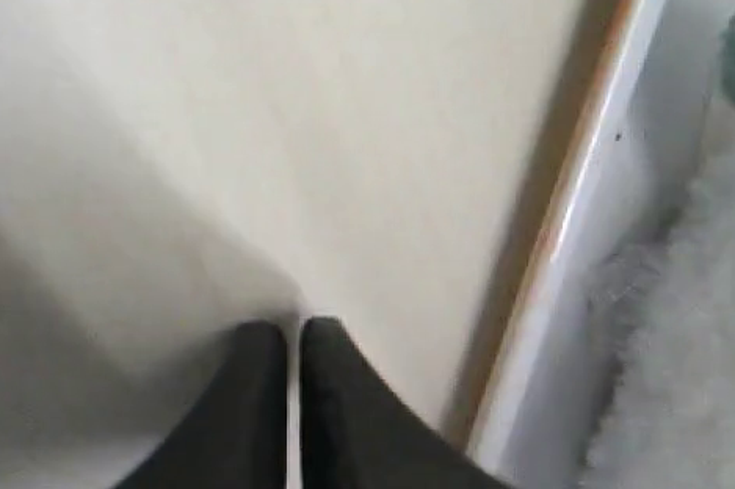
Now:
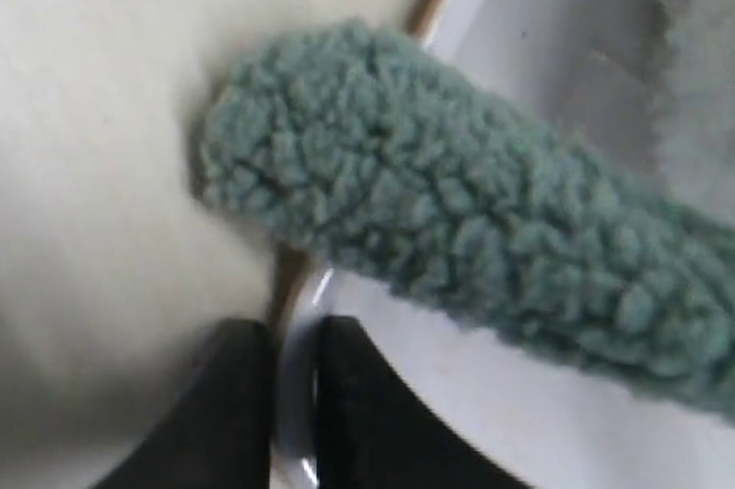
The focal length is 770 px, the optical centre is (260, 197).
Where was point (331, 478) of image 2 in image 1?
on the gripper
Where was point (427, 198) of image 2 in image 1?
out of view
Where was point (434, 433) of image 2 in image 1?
on the gripper
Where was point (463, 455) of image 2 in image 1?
on the gripper
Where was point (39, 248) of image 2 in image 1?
out of view
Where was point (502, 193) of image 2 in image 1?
out of view
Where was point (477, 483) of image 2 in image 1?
on the gripper
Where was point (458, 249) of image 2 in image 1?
out of view
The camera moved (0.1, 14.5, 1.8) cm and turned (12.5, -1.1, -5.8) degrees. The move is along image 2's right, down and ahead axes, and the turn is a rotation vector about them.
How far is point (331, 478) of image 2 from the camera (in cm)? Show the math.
Match in image 1: it moves with the camera, so can't triangulate
Depth by eye ≈ 9.1 cm
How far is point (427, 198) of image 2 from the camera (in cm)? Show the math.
Match in image 1: out of view, so can't triangulate
Depth by eye ≈ 9.1 cm
